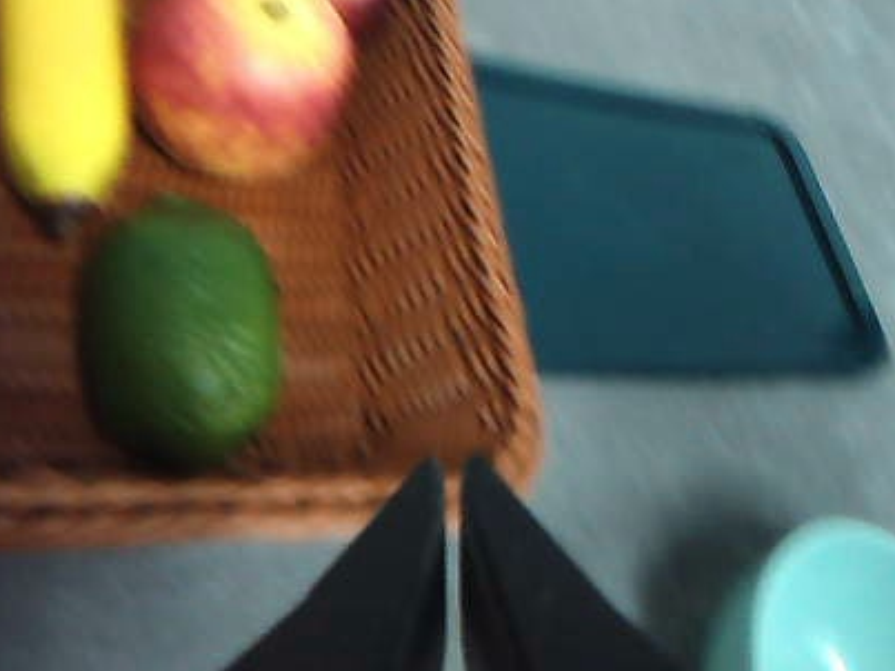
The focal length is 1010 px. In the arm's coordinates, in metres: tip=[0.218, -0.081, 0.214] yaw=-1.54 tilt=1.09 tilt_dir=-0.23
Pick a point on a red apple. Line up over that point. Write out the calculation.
Red apple: at (240, 58)
Where the gripper would land: below the picture
Gap right in the picture ≈ -0.017 m
Gap up in the picture ≈ 0.188 m
Picture right, in the arm's axes = (cos(yaw), sin(yaw)) = (cos(-1.54), sin(-1.54)) = (0.031, -1.000)
Picture up, in the arm's axes = (-sin(yaw), cos(yaw)) = (1.000, 0.031)
Move = gap right × picture right + gap up × picture up = -0.017 × (0.031, -1.000) + 0.188 × (1.000, 0.031) = (0.187, 0.023) m
New position = tip + move = (0.218, -0.081) + (0.187, 0.023) = (0.405, -0.058) m
Length of the move = √(0.187² + 0.023²) = 0.188 m
Lined up before moving (within 0.02 m)? 0.188 ≥ 0.02, so no
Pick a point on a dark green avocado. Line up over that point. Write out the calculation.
Dark green avocado: at (183, 332)
Where the gripper would land: below the picture
Gap right in the picture ≈ -0.017 m
Gap up in the picture ≈ 0.096 m
Picture right, in the arm's axes = (cos(yaw), sin(yaw)) = (cos(-1.54), sin(-1.54)) = (0.031, -1.000)
Picture up, in the arm's axes = (-sin(yaw), cos(yaw)) = (1.000, 0.031)
Move = gap right × picture right + gap up × picture up = -0.017 × (0.031, -1.000) + 0.096 × (1.000, 0.031) = (0.095, 0.020) m
New position = tip + move = (0.218, -0.081) + (0.095, 0.020) = (0.313, -0.061) m
Length of the move = √(0.095² + 0.020²) = 0.097 m
Lined up before moving (within 0.02 m)? 0.097 ≥ 0.02, so no
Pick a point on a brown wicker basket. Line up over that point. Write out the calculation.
Brown wicker basket: at (438, 269)
Where the gripper would land: below the picture
Gap right in the picture ≈ 0.066 m
Gap up in the picture ≈ 0.153 m
Picture right, in the arm's axes = (cos(yaw), sin(yaw)) = (cos(-1.54), sin(-1.54)) = (0.031, -1.000)
Picture up, in the arm's axes = (-sin(yaw), cos(yaw)) = (1.000, 0.031)
Move = gap right × picture right + gap up × picture up = 0.066 × (0.031, -1.000) + 0.153 × (1.000, 0.031) = (0.155, -0.061) m
New position = tip + move = (0.218, -0.081) + (0.155, -0.061) = (0.373, -0.142) m
Length of the move = √(0.155² + (-0.061)²) = 0.167 m
Lined up before moving (within 0.02 m)? 0.167 ≥ 0.02, so no
